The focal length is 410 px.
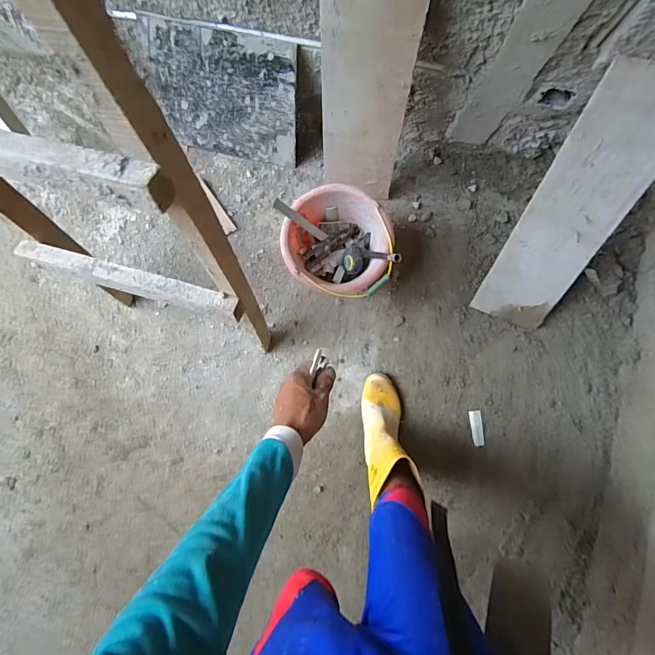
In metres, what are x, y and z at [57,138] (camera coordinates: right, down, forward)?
(-0.951, -0.671, 1.381)

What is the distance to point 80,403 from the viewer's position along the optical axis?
1296 mm

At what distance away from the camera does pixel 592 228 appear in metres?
0.971

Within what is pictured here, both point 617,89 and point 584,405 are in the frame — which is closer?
point 617,89

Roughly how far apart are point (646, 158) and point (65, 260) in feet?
4.157

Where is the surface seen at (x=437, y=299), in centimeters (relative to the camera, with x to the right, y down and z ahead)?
(33.7, -9.2, 124.5)

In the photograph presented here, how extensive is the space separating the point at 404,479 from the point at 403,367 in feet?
1.314

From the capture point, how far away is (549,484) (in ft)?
4.073

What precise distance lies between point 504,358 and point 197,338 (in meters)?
0.944

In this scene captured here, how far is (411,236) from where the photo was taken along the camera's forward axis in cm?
122.6

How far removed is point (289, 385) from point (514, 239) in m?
0.789

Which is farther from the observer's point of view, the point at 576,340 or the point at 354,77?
the point at 576,340

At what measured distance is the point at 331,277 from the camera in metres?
1.193

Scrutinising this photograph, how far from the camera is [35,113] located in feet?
4.657

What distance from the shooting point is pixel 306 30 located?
0.872 m

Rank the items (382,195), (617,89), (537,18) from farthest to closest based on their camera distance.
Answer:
1. (382,195)
2. (617,89)
3. (537,18)

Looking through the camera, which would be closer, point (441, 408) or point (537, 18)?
point (537, 18)

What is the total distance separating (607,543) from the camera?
1198 millimetres

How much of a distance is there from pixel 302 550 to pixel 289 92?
1.297 meters

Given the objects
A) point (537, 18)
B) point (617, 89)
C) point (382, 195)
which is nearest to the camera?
point (537, 18)

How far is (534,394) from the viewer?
1243 millimetres

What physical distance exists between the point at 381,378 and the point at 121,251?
0.925 meters

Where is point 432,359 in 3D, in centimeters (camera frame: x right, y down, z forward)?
(31.4, 8.9, 123.2)
